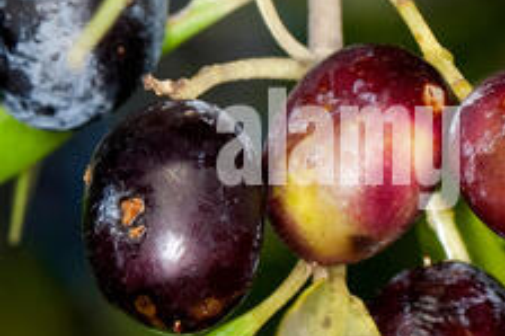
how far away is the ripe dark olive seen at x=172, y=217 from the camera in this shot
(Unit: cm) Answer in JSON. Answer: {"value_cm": 14.7}
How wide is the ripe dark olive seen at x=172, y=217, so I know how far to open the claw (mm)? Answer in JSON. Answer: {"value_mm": 13}
